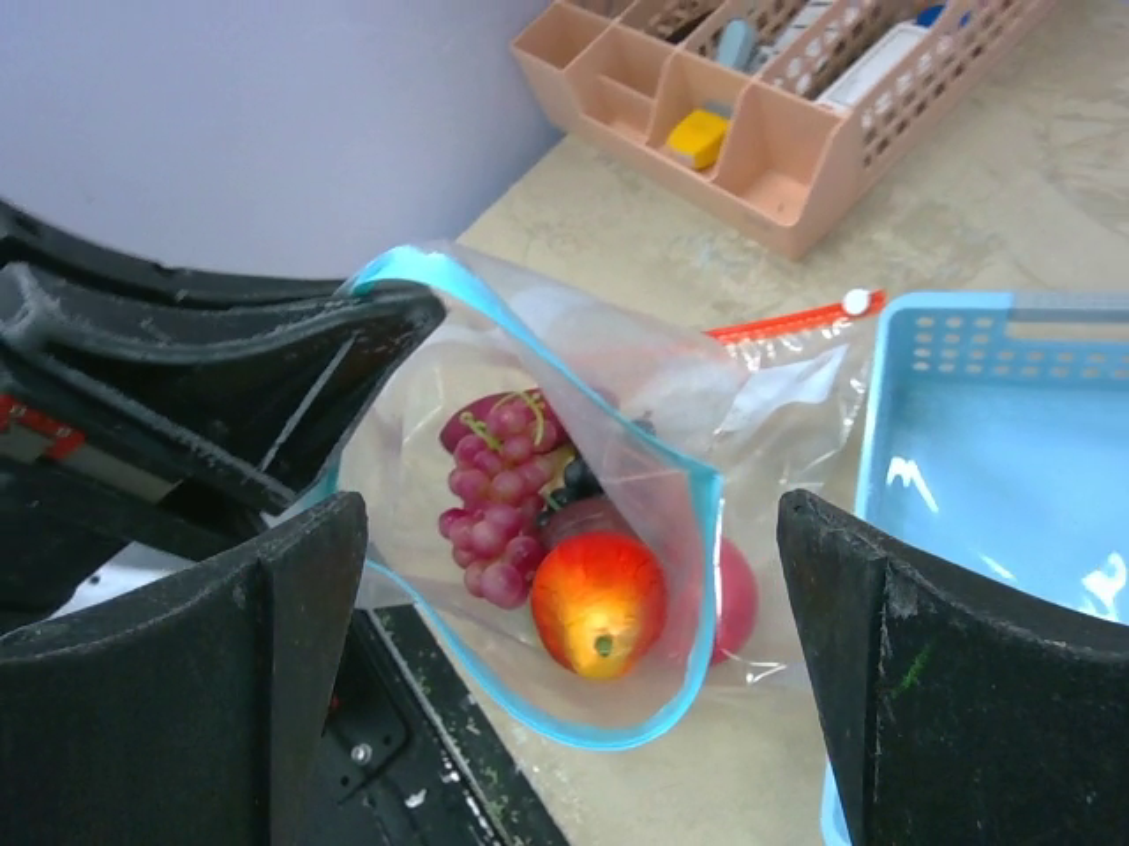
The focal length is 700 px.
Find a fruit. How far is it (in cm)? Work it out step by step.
Position in the image: (597, 600)
Edge pixels: (549, 652), (648, 552)
Span in pixels = sqrt((648 - 549)^2 + (652 - 552)^2) = 141 px
Real span: about 5.5 cm
Distance from the camera = focal length * real span / span in pixels = 700 * 5.5 / 141 = 27.3 cm
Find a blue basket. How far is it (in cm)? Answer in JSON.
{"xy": [997, 415], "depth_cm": 42.2}
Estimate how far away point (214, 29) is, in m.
0.492
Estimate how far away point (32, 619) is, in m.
0.172
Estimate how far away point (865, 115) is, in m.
0.474
